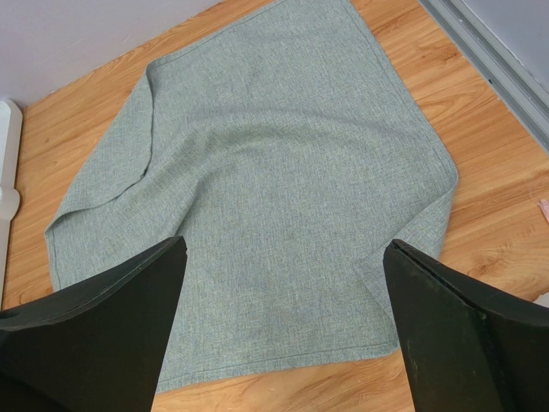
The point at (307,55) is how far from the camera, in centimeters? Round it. 45 cm
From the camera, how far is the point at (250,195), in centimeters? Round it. 40 cm
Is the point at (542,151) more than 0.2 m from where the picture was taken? Yes
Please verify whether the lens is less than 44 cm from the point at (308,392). Yes
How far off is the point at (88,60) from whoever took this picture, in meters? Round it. 0.58 m
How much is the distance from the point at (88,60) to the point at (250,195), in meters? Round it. 0.38 m
